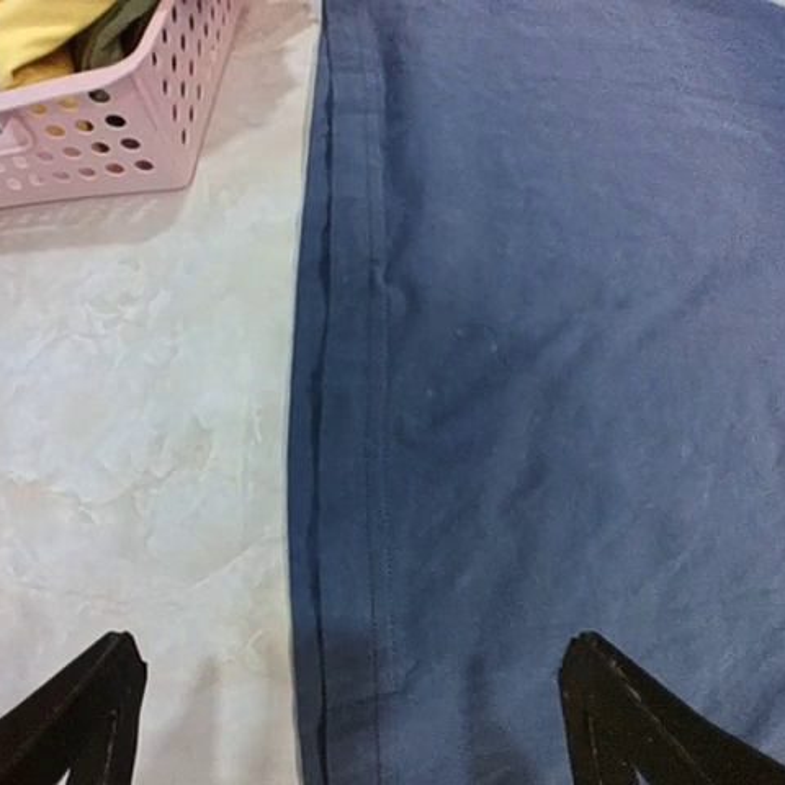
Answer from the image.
The yellow garment at (28, 33) is, relative to the gripper in this image, on the left.
direction to move the yellow garment at (28, 33) to reach the grey cloth at (584, 368), left or right: right
best vertical move in the frame to get closer to the yellow garment at (28, 33): up
Along the image's vertical axis, the grey cloth at (584, 368) is displaced from the yellow garment at (28, 33) in this direction: down.
